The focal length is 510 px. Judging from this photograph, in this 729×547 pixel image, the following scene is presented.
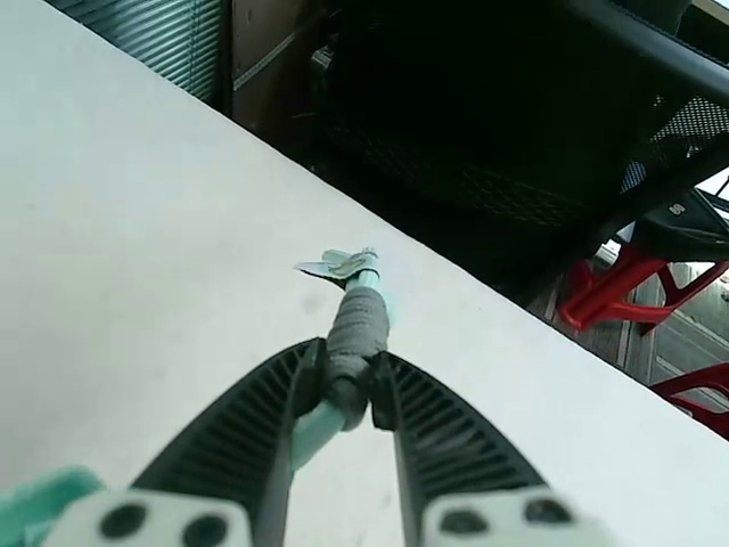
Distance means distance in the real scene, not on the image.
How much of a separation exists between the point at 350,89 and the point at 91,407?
50.5 cm

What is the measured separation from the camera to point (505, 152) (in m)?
0.66

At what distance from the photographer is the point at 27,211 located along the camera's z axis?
1.098 ft

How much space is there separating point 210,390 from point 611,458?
0.29 metres

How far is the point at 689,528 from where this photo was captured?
0.37 m

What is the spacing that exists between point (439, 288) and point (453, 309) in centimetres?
2.0

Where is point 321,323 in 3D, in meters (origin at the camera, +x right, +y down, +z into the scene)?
(-0.038, 0.034, 0.360)

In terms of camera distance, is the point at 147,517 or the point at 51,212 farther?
the point at 51,212

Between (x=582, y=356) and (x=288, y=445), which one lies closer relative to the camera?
(x=288, y=445)

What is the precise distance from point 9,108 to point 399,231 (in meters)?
0.30

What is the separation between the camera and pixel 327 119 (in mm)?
703

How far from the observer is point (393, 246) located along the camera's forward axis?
0.42 meters

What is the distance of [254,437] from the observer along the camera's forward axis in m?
0.10

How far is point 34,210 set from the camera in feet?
1.10

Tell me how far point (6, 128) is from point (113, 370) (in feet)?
0.66

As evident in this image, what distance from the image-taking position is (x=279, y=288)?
363mm

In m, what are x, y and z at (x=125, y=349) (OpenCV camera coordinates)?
(-0.149, 0.045, 0.308)

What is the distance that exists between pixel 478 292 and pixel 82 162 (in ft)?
1.03

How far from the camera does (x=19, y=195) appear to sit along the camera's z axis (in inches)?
13.33

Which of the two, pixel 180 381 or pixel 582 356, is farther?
pixel 582 356

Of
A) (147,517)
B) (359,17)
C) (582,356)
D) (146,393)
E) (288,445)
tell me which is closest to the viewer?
(147,517)

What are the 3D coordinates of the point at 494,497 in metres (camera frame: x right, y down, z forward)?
(0.019, 0.035, 0.081)

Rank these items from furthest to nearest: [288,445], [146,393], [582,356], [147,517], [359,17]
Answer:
1. [359,17]
2. [582,356]
3. [146,393]
4. [288,445]
5. [147,517]
